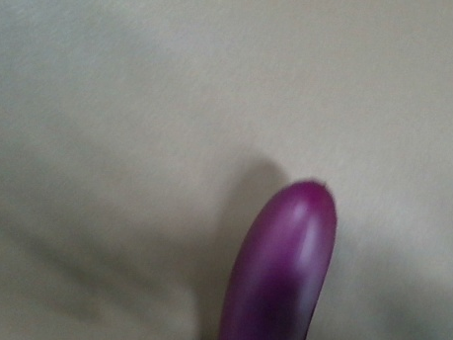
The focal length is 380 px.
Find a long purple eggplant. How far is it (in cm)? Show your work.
Location: (280, 266)
Edges: (223, 310), (307, 328)
Span in pixels = √((307 - 223)² + (328 - 310)²) = 86 px
Real span ≈ 3.5 cm
Distance from the camera = focal length × real span / span in pixels = 380 × 3.5 / 86 = 15.5 cm
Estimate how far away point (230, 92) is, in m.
0.168
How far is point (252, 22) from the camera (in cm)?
16.4
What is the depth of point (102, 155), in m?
0.164
